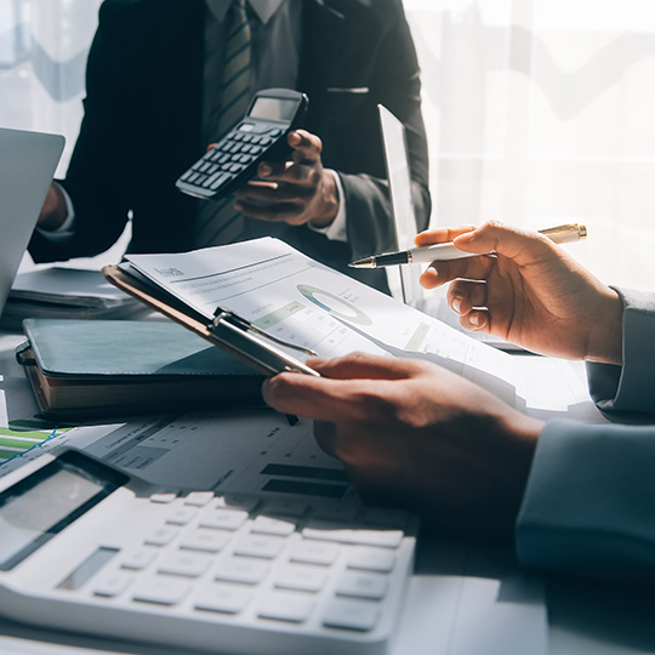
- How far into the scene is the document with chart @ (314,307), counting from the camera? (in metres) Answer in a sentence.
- Seen from the camera, the document with chart @ (314,307) lies at a depth of 0.570m.
